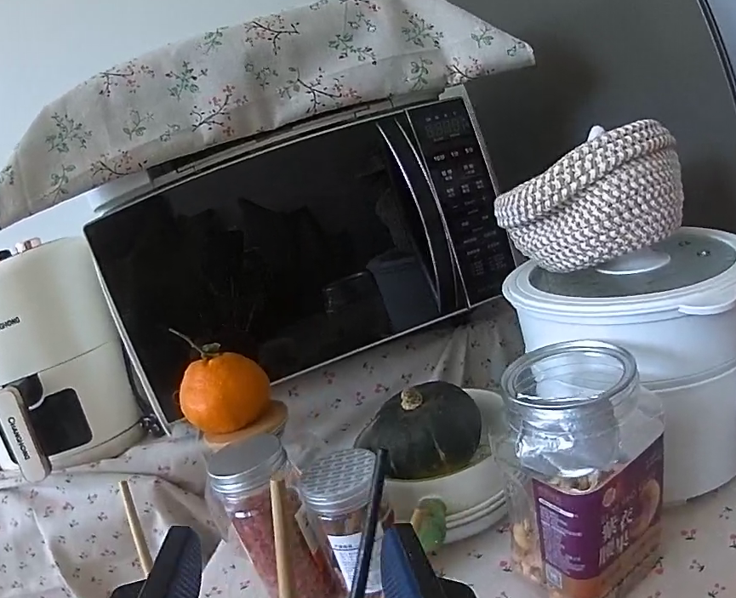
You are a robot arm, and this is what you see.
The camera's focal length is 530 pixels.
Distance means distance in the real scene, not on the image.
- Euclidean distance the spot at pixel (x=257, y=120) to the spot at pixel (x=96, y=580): 57.6 centimeters
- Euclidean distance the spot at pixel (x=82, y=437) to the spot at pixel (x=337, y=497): 40.8 centimeters
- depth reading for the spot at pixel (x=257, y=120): 50.9 centimeters
